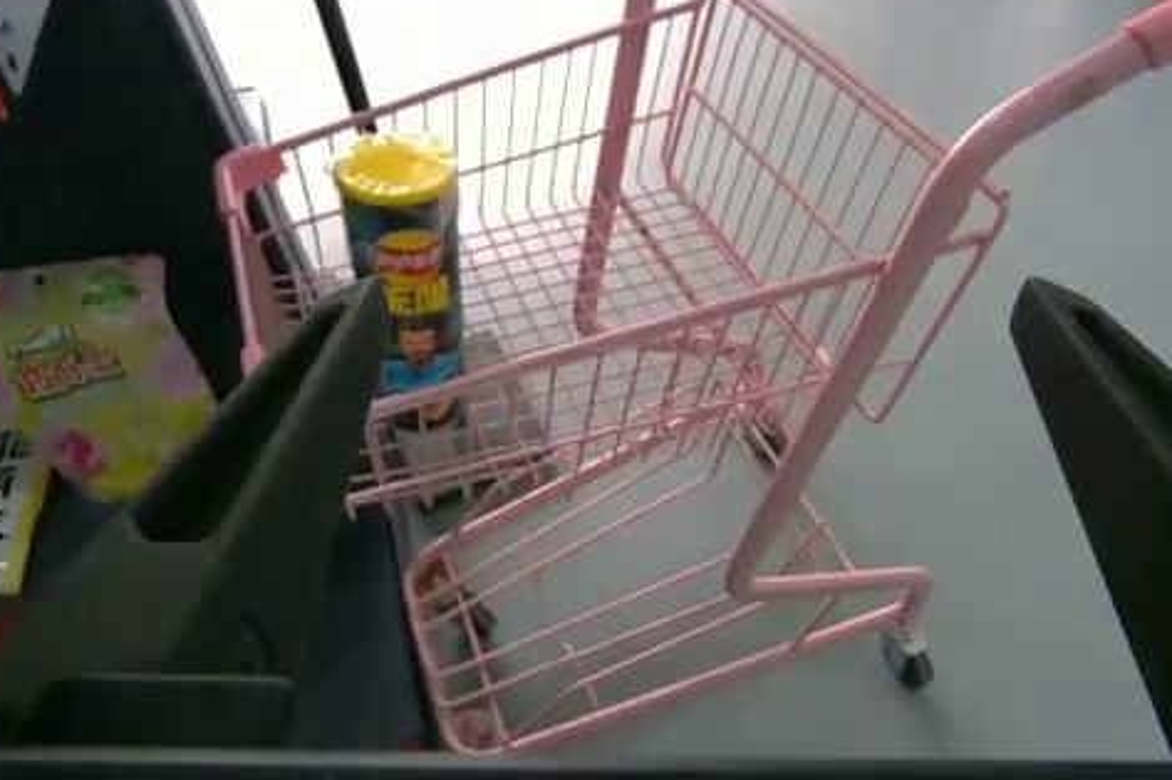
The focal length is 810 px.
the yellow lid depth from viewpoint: 455 millimetres
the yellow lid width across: 67 millimetres
